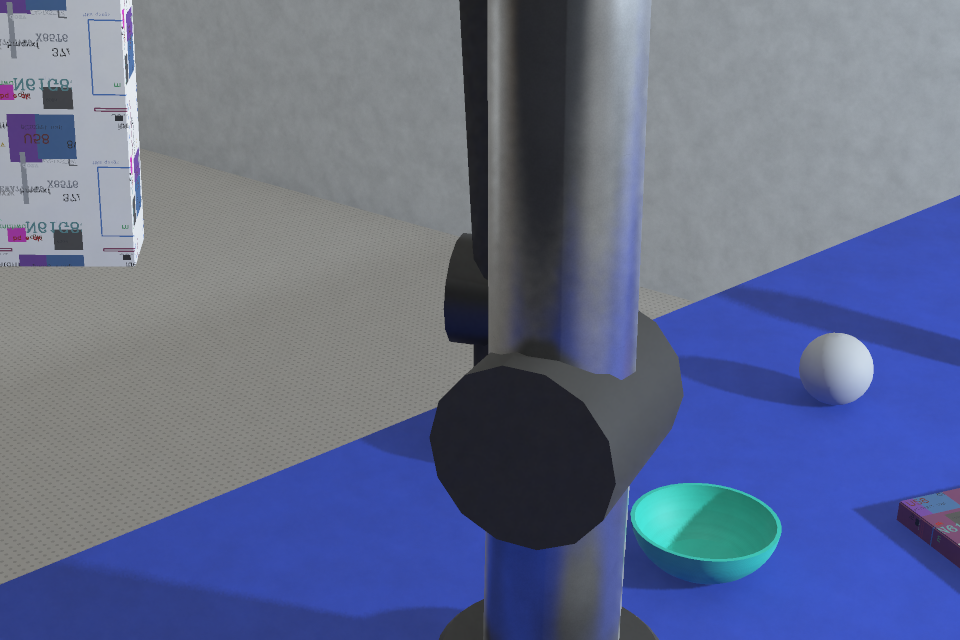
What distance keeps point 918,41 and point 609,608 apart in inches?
105.75

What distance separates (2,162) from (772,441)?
65.4 cm

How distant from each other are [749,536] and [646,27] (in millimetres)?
457

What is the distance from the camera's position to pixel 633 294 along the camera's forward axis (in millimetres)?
724

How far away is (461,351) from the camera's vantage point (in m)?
3.44

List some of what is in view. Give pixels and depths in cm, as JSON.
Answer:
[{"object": "bowl", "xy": [705, 531], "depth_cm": 101.3}]

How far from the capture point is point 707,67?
11.576 ft

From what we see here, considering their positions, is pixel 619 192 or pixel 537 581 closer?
pixel 619 192

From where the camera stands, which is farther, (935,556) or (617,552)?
(935,556)

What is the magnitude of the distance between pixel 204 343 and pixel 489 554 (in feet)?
9.04

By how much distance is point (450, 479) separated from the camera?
74.8cm

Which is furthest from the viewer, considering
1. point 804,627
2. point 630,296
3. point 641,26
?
point 804,627

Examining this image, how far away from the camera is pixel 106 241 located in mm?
933

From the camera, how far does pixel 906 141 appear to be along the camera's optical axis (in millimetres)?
3261

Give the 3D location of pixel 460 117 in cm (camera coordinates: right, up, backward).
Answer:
(-5.8, 60.5, -408.7)

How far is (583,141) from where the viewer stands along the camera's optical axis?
67.0 centimetres

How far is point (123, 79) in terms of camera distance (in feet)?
2.92

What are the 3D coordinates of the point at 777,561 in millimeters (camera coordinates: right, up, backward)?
(216, -175, -991)
